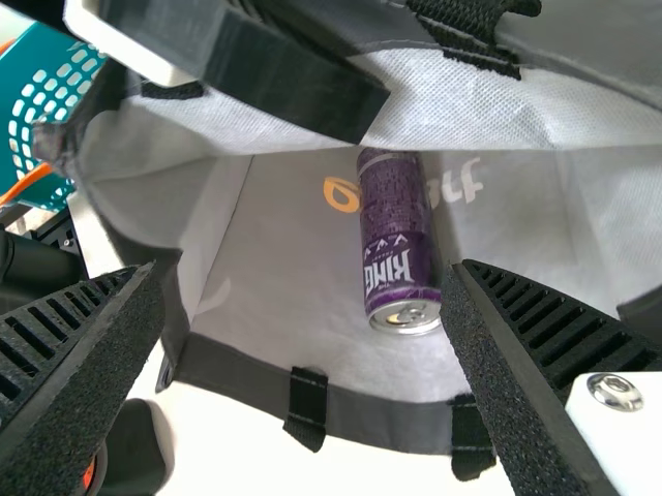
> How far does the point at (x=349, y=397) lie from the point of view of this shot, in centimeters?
26.4 centimeters
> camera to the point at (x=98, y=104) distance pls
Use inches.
6.1 inches
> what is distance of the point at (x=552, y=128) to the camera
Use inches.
5.4 inches
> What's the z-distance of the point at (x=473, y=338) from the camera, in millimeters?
93 millimeters
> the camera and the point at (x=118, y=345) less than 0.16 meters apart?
Yes
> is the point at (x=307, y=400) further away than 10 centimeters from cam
Yes
